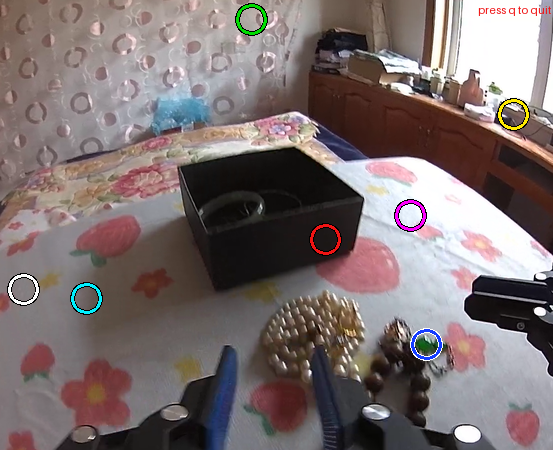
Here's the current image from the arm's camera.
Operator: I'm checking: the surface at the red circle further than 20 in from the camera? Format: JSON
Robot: {"estimate": false}
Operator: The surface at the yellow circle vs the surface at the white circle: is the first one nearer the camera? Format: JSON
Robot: {"estimate": false}
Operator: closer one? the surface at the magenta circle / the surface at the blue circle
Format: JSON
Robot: {"estimate": "surface at the blue circle"}
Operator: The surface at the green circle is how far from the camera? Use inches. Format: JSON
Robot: {"estimate_in": 68.8}
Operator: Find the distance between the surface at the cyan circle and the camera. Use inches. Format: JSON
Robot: {"estimate_in": 8.6}
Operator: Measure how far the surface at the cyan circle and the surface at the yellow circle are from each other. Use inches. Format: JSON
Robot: {"estimate_in": 71.3}
